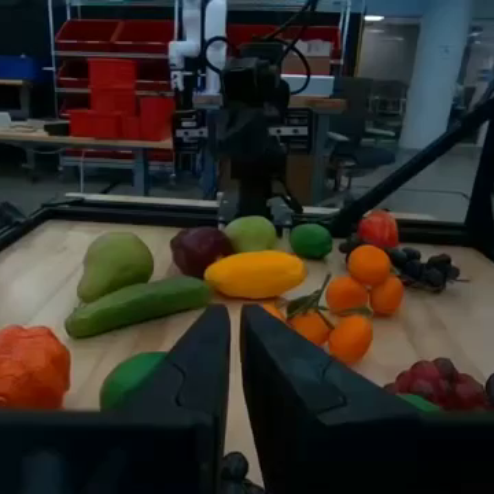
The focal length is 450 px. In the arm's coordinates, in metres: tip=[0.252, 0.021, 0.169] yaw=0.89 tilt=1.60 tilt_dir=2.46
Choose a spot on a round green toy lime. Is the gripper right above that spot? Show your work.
Round green toy lime: at (125, 378)
Spot straight below the gripper: below the picture
Error right in the picture ≈ -0.055 m
Error up in the picture ≈ 0.157 m
Picture right, in the arm's axes = (cos(yaw), sin(yaw)) = (cos(0.89), sin(0.89)) = (0.629, 0.777)
Picture up, in the arm's axes = (-sin(yaw), cos(yaw)) = (-0.777, 0.629)
Move = error right * picture right + error up * picture up = -0.055 * (0.629, 0.777) + 0.157 * (-0.777, 0.629) = (-0.157, 0.056) m
Goal = tip + move = (0.252, 0.021) + (-0.157, 0.056) = (0.095, 0.077) m
Length of the move = sqrt((-0.157)^2 + 0.056^2) = 0.167 m
Lined up (within 0.02 m)? 0.167 >= 0.02, so no
